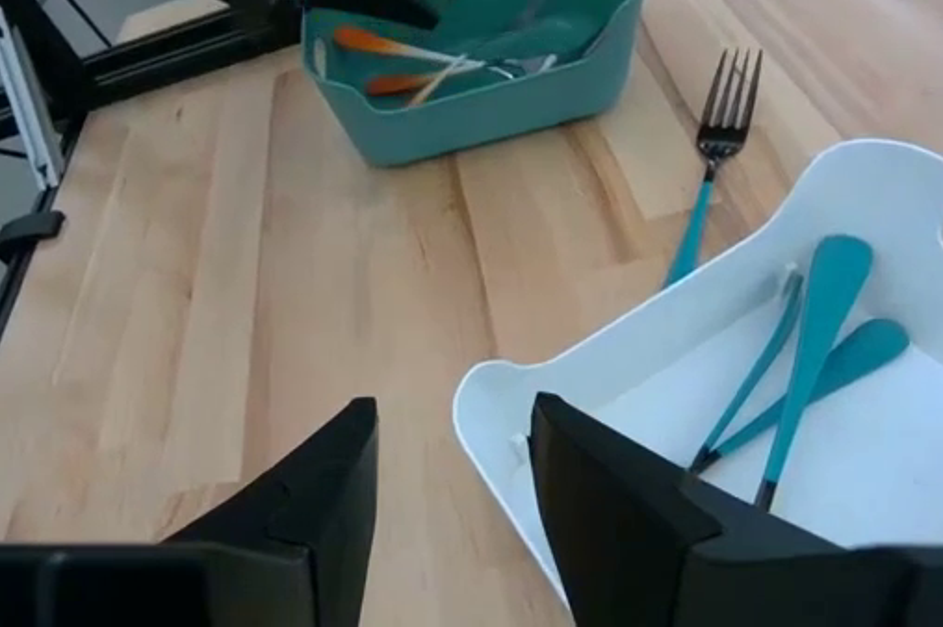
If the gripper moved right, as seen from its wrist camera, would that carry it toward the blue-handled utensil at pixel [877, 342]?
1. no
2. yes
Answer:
2
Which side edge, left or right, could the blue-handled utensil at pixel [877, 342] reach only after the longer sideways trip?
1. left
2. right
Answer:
1
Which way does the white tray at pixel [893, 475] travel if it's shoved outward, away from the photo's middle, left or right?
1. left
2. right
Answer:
2
